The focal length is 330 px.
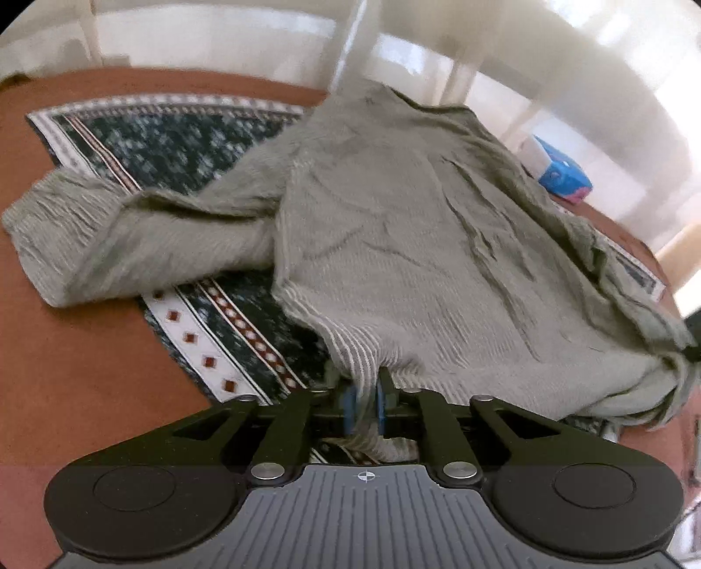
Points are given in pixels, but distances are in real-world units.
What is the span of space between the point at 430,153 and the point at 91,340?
0.354 metres

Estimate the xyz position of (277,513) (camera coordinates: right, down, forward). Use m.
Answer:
(-0.016, 0.039, 0.047)

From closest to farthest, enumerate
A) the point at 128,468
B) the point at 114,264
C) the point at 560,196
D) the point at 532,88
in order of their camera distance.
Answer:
the point at 128,468 → the point at 114,264 → the point at 532,88 → the point at 560,196

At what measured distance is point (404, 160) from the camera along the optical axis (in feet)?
1.002

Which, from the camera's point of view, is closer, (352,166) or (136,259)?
(136,259)

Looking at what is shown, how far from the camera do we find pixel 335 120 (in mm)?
295

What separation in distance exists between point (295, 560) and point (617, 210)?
2.716 feet

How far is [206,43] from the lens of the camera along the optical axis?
1.008ft

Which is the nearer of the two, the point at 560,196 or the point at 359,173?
the point at 359,173

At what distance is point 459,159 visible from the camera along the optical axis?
338 millimetres

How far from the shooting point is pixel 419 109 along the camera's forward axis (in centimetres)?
38.2

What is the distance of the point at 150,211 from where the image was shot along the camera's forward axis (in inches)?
6.59

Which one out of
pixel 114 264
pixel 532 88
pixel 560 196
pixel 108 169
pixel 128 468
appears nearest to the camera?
pixel 128 468

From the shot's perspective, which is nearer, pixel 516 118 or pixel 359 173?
pixel 359 173

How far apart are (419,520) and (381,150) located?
0.318 meters

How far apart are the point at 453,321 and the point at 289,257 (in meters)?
0.115

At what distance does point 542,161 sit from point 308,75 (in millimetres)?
381

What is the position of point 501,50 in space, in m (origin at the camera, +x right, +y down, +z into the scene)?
(0.194, -0.352, 0.334)

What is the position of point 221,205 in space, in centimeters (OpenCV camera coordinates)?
(-10.0, -6.3, 20.1)

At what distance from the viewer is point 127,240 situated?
14.9cm

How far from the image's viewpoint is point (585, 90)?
0.357 meters

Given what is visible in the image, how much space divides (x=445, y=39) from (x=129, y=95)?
417 millimetres

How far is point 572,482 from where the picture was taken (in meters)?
0.047
